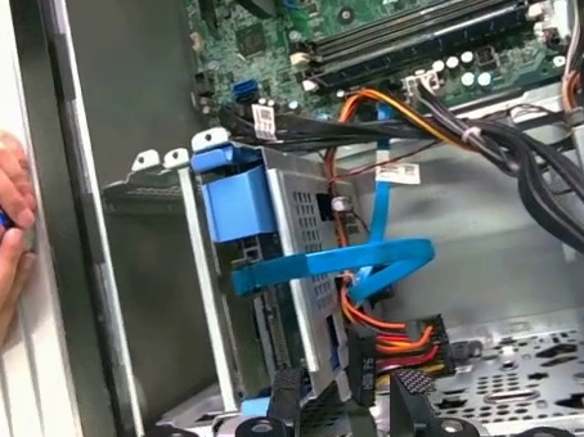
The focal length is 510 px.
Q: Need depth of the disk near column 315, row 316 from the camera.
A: about 23.3 centimeters
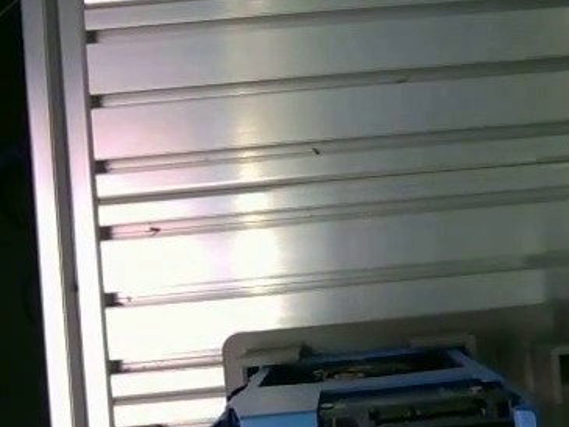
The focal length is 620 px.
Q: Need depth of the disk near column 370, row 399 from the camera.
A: about 22.4 centimeters
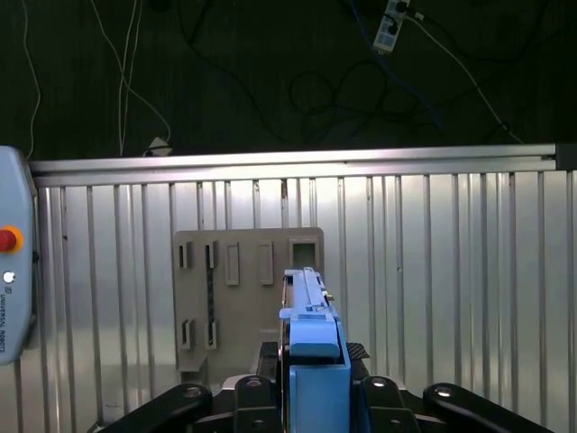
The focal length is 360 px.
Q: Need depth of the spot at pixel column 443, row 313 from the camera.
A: about 50.0 centimeters
